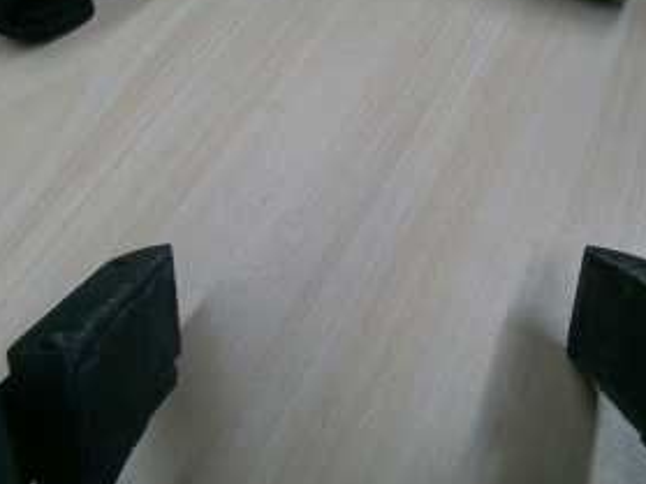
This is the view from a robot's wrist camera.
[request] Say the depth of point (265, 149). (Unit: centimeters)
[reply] 12.8 cm.
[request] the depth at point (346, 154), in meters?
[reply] 0.127 m.
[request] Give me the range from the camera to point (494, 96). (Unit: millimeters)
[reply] 136 mm.
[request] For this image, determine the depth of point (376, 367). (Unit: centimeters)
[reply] 10.3 cm.
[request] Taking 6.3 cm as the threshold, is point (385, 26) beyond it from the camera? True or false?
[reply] True.
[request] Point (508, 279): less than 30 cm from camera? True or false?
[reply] True.
